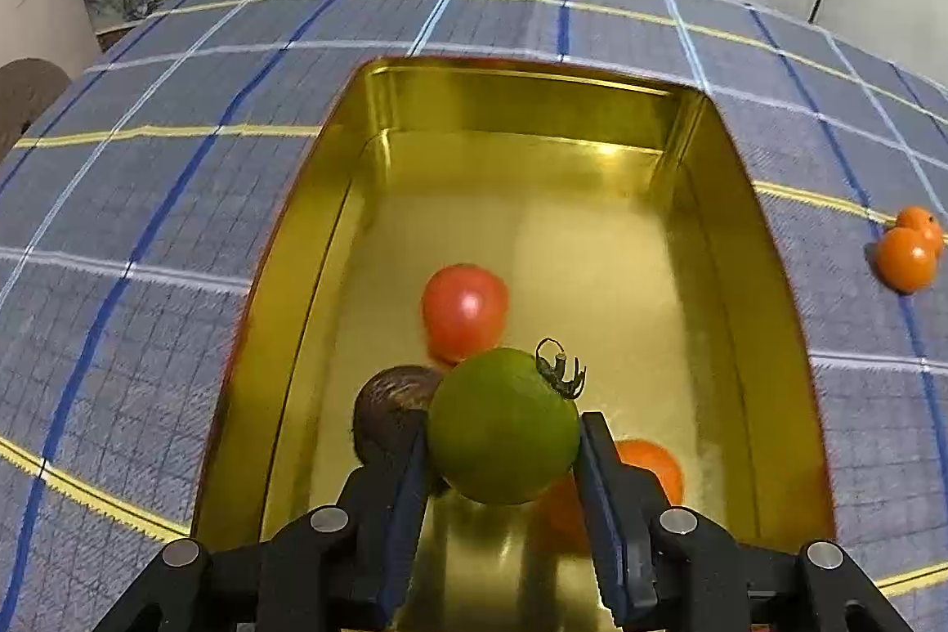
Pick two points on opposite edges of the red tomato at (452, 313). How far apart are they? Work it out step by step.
True span: about 2.9 cm
Endpoints: (422, 313), (506, 313)
Span in the image = 506 - 422 = 84 px
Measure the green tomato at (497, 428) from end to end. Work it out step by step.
True span: about 3.2 cm
Endpoints: (449, 372), (548, 486)
Span in the image = sqrt((548 - 449)^2 + (486 - 372)^2) = 151 px
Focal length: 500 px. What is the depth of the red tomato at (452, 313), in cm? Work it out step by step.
Distance from the camera = focal length * true span / span in the image = 500 * 2.9 / 84 = 17.3 cm
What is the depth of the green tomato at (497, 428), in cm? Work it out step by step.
Distance from the camera = focal length * true span / span in the image = 500 * 3.2 / 151 = 10.6 cm
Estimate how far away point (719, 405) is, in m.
0.181
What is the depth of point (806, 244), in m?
0.236
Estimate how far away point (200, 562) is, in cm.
6.1
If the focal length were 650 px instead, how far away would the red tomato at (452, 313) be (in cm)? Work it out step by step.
Distance from the camera = focal length * true span / span in the image = 650 * 2.9 / 84 = 22.4 cm
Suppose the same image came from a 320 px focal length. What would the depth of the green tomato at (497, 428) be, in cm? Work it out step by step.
Distance from the camera = focal length * true span / span in the image = 320 * 3.2 / 151 = 6.8 cm
